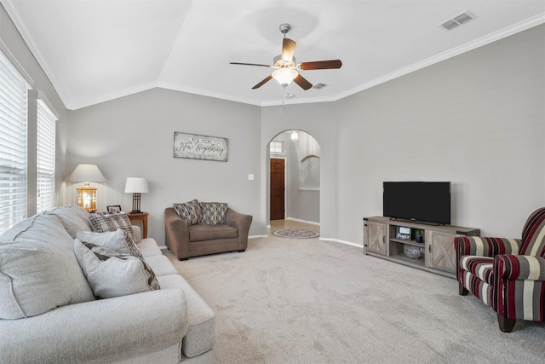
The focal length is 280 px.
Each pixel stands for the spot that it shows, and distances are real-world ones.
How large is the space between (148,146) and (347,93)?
3.82 metres

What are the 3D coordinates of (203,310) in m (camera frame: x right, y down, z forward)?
(-0.38, 0.72, 1.57)

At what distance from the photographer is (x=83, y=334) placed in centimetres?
110

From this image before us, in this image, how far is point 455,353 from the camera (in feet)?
6.30

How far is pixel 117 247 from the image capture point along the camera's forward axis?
5.93 feet

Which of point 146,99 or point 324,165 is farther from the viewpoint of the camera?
point 324,165

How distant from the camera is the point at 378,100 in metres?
4.89

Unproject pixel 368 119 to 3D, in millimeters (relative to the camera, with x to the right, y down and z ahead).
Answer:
(1733, -1124, 5070)

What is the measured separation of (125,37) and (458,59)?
4.14 metres

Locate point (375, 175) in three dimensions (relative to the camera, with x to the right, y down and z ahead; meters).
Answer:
(1.82, -0.12, 4.92)

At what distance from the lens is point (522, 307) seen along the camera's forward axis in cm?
215

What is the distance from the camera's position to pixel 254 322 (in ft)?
7.66

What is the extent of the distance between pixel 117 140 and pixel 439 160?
503 cm

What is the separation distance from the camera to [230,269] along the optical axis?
376 centimetres

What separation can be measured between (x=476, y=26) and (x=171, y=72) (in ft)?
13.7

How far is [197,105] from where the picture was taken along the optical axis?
537 centimetres

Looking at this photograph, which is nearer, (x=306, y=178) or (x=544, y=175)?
(x=544, y=175)

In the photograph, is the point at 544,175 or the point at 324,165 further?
the point at 324,165

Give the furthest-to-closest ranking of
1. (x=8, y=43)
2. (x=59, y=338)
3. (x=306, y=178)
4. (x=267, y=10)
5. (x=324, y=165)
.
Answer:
(x=306, y=178), (x=324, y=165), (x=267, y=10), (x=8, y=43), (x=59, y=338)

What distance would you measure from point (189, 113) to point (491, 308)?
5090 mm

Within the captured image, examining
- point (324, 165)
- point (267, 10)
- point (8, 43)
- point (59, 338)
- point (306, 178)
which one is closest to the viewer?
point (59, 338)

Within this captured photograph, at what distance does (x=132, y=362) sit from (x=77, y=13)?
8.63 feet

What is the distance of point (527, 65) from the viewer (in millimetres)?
3168
